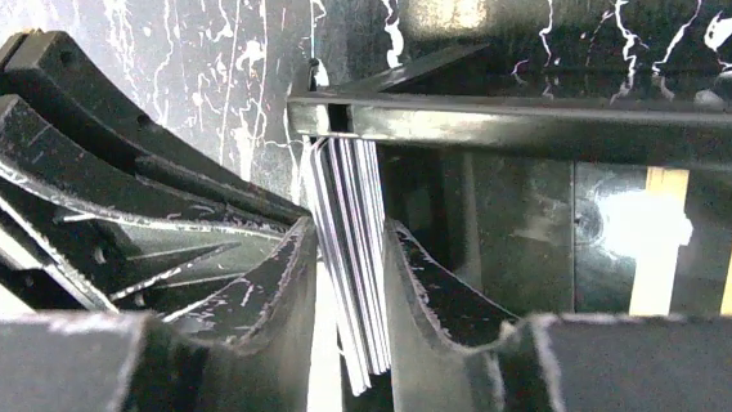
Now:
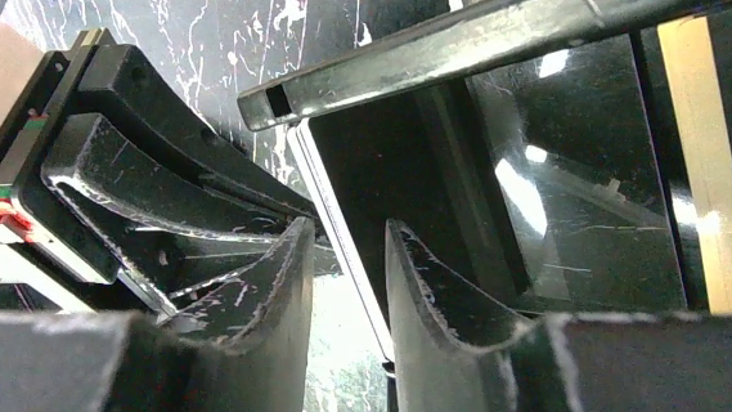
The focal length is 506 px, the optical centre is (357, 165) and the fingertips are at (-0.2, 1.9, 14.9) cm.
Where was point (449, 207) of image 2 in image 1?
[405, 214]
